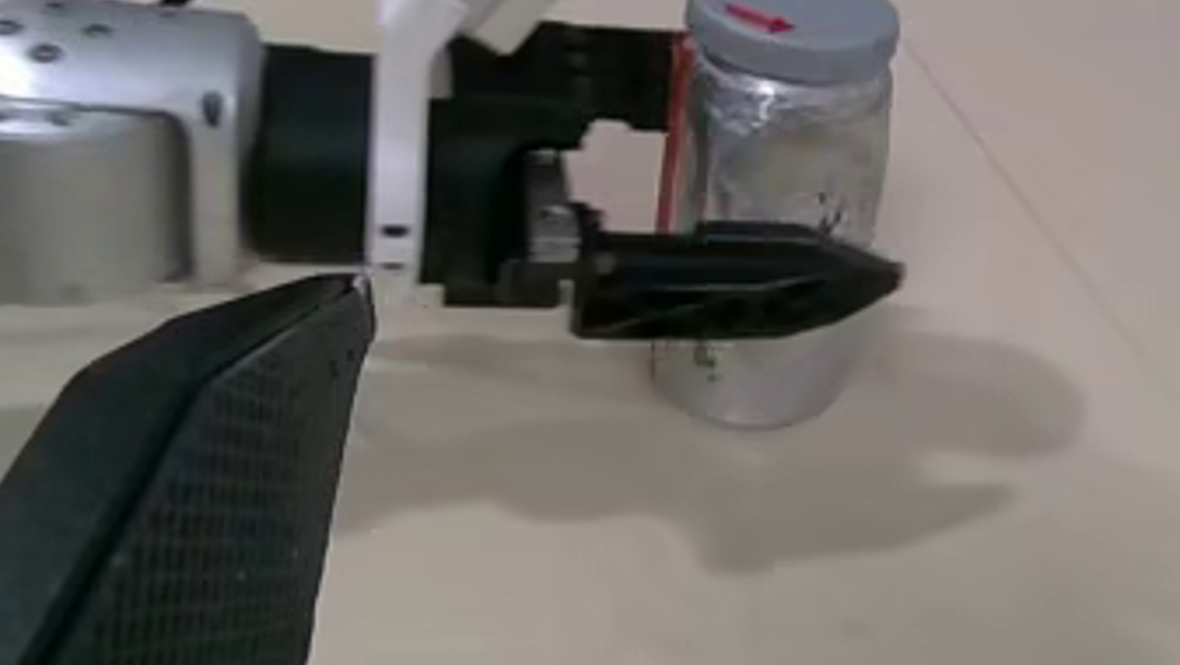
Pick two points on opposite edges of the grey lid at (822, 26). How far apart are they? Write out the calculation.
True span ≈ 4.7 cm
Endpoints: (687, 7), (898, 37)
Span in the image = √((898 - 687)² + (37 - 7)²) = 213 px
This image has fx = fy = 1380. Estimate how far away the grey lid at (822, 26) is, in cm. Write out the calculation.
Distance = focal length · true span / span in the image = 1380 · 4.7 / 213 = 30.5 cm
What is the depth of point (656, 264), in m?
0.285
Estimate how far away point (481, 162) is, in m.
0.280
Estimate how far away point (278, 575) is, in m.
0.082
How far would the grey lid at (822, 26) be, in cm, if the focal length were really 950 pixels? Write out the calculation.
Distance = focal length · true span / span in the image = 950 · 4.7 / 213 = 21.0 cm
